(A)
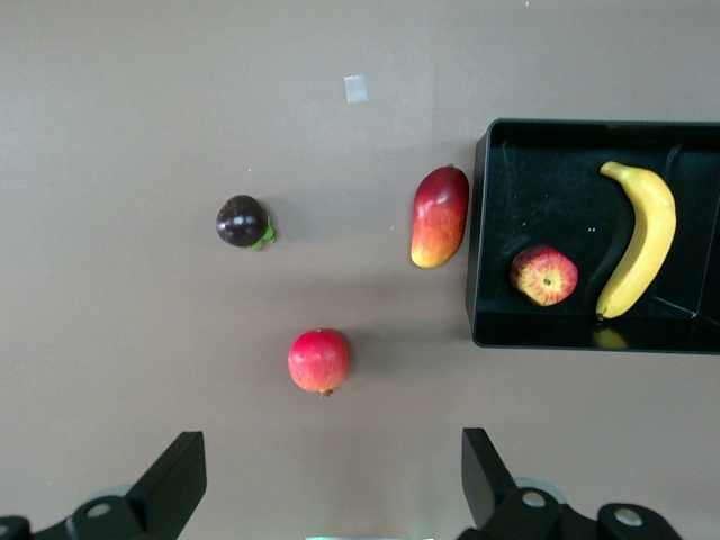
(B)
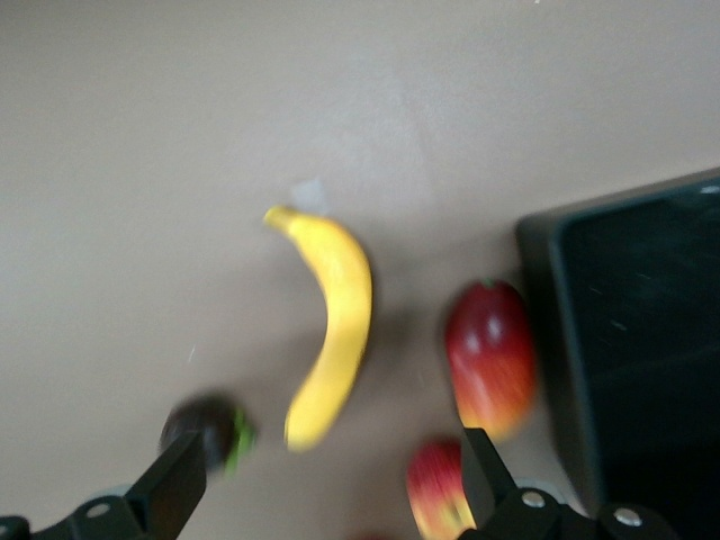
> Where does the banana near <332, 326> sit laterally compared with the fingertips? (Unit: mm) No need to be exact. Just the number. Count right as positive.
-13
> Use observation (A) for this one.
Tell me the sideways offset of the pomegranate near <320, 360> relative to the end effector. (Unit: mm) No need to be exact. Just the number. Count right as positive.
-41
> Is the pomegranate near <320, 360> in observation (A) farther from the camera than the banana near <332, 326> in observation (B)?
Yes
